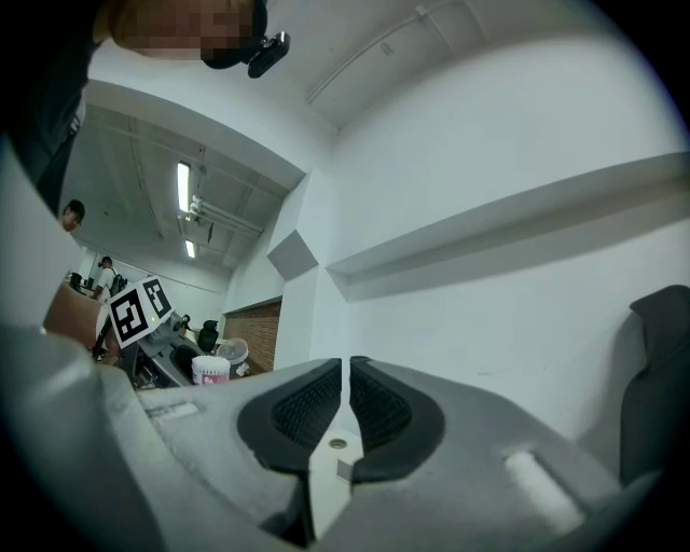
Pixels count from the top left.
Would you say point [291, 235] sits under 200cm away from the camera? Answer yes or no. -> yes
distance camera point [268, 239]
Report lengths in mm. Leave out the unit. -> 2259
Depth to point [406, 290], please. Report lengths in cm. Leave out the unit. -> 62.6
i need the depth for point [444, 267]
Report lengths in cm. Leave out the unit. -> 53.9
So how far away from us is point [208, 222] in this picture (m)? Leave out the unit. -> 2.778
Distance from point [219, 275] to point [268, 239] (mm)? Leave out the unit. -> 4666
